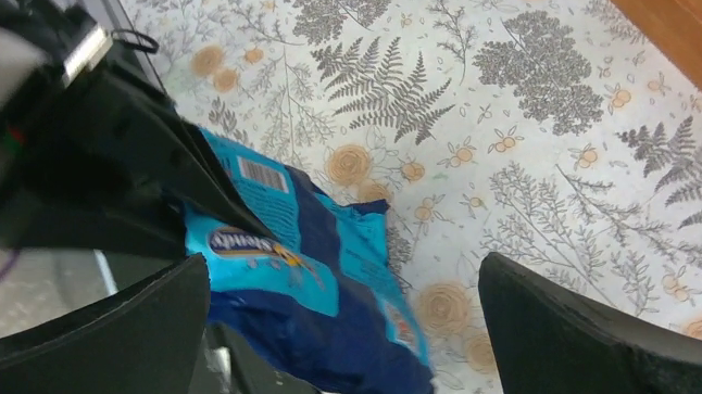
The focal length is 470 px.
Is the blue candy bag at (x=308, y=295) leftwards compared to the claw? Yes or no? Yes
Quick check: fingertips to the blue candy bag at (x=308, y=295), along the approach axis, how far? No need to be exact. 2 cm.
